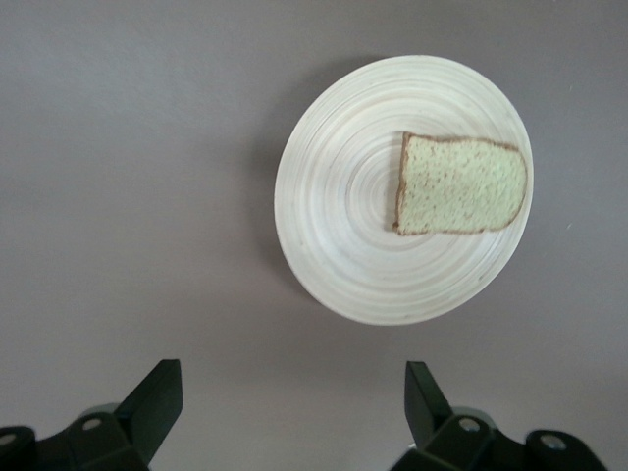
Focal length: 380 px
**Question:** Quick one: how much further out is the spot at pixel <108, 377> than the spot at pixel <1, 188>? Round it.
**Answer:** 7 centimetres

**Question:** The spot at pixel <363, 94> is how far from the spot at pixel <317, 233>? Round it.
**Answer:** 15 centimetres

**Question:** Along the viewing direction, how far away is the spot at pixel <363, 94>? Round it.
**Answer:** 39 centimetres

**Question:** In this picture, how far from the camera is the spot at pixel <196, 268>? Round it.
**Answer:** 44 centimetres

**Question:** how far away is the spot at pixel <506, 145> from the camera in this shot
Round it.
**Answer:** 41 centimetres

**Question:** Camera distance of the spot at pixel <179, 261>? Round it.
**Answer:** 43 centimetres

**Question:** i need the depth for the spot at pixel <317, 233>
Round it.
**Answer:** 43 centimetres

